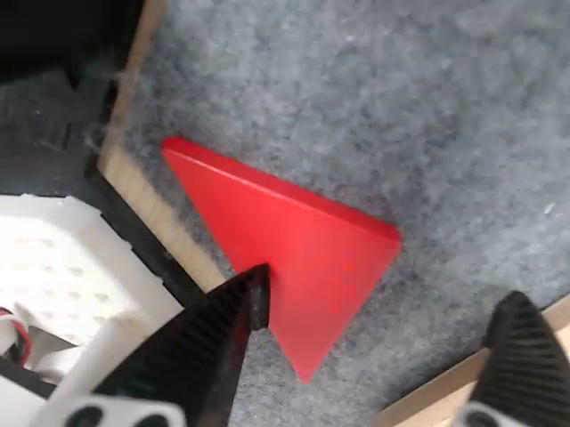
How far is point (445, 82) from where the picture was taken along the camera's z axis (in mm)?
93

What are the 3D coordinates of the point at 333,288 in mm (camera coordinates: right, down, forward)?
(12, 23, 121)

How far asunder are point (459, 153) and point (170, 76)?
7.4 cm

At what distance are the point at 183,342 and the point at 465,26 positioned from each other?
3.66 inches

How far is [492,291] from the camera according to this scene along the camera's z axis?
0.396ft

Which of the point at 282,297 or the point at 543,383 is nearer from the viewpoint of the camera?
the point at 543,383

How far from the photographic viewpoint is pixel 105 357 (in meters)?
0.114

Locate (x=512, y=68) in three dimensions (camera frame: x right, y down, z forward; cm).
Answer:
(4.9, -3.2, 9.0)

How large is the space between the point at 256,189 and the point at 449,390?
94 mm

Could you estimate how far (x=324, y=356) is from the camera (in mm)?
142

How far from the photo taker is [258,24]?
0.091 m

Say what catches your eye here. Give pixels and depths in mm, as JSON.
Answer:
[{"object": "red triangle", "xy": [286, 239], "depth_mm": 115}]

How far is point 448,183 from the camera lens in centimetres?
10.5

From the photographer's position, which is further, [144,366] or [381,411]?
[381,411]

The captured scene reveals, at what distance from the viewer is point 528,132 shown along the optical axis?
9.6cm

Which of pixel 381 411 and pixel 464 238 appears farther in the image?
pixel 381 411

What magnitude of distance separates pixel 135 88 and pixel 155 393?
2.85 inches

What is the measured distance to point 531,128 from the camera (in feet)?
0.314
